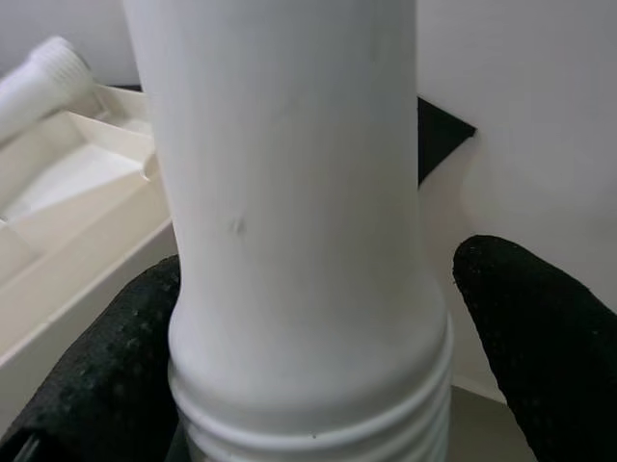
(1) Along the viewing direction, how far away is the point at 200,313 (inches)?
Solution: 2.6 inches
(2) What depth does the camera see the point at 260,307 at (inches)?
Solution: 2.4 inches
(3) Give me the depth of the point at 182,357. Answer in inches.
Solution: 2.6 inches
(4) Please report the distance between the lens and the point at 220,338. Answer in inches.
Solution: 2.5 inches
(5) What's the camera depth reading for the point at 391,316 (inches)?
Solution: 2.5 inches
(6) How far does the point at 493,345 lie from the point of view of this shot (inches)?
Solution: 3.1 inches
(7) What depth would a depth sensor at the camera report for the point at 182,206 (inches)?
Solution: 2.4 inches
